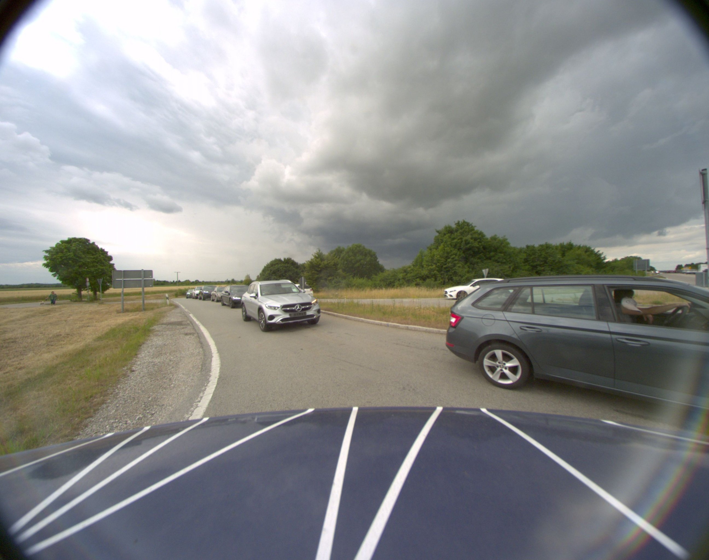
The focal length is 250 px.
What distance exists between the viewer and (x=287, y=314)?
7.49m

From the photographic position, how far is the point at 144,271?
17613 millimetres

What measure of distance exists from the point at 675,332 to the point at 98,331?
1650 cm

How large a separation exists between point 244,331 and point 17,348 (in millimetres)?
6677

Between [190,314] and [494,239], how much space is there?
36044 millimetres

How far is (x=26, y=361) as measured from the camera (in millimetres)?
6212

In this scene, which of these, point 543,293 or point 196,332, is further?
point 196,332

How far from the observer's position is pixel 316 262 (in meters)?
35.5

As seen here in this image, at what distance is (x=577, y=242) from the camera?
44.7 metres

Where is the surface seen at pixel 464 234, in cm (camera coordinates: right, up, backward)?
(1514, 667, -3460)

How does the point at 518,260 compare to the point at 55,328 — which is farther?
the point at 518,260

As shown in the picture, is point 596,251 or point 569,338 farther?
point 596,251

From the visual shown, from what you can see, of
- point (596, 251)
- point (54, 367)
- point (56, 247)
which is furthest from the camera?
point (596, 251)

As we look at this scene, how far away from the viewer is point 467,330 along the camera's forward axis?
3.57 metres

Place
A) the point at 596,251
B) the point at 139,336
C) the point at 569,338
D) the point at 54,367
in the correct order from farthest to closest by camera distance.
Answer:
the point at 596,251 → the point at 139,336 → the point at 54,367 → the point at 569,338

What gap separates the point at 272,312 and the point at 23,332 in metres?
12.7

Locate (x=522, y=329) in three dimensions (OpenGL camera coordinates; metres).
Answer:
(2.05, -0.57, -3.06)

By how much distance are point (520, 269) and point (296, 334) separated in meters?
34.2

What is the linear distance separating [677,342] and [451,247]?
3212 centimetres

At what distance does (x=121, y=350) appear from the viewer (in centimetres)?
678

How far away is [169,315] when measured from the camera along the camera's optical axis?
45.8ft

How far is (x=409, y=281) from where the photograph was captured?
3321 cm

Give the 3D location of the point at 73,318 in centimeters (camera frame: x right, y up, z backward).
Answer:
(-1750, -221, -1541)
